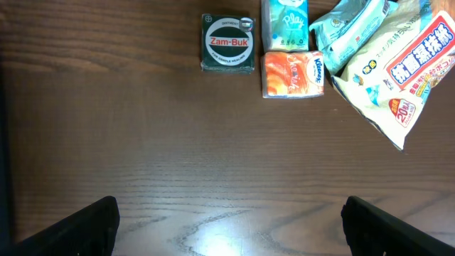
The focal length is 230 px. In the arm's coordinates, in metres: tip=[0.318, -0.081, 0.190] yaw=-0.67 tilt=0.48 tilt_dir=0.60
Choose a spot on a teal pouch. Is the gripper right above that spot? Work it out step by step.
Teal pouch: pixel (346, 27)
Spot straight below the gripper: (204, 154)
Offset right in the image: about 0.162 m
Offset up in the image: about 0.154 m
Image right, in the arm's axes = (cos(yaw), sin(yaw)) = (cos(-0.67), sin(-0.67)) = (0.784, -0.621)
Image up, in the arm's axes = (-sin(yaw), cos(yaw)) = (0.621, 0.784)
Move = offset right * image right + offset up * image up = 0.162 * (0.784, -0.621) + 0.154 * (0.621, 0.784) = (0.223, 0.020) m
Target = tip + move = (0.318, -0.081) + (0.223, 0.020) = (0.541, -0.061) m
Length of the move = sqrt(0.223^2 + 0.020^2) = 0.224 m
Lined up (within 0.02 m)? 0.224 >= 0.02, so no
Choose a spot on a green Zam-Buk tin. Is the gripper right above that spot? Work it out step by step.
Green Zam-Buk tin: pixel (228, 30)
Spot straight below the gripper: (204, 154)
Offset right in the image: about 0.026 m
Offset up in the image: about 0.148 m
Image right, in the arm's axes = (cos(yaw), sin(yaw)) = (cos(-0.67), sin(-0.67)) = (0.784, -0.621)
Image up, in the arm's axes = (-sin(yaw), cos(yaw)) = (0.621, 0.784)
Move = offset right * image right + offset up * image up = 0.026 * (0.784, -0.621) + 0.148 * (0.621, 0.784) = (0.112, 0.100) m
Target = tip + move = (0.318, -0.081) + (0.112, 0.100) = (0.430, 0.019) m
Length of the move = sqrt(0.112^2 + 0.100^2) = 0.150 m
Lined up (within 0.02 m)? 0.150 >= 0.02, so no
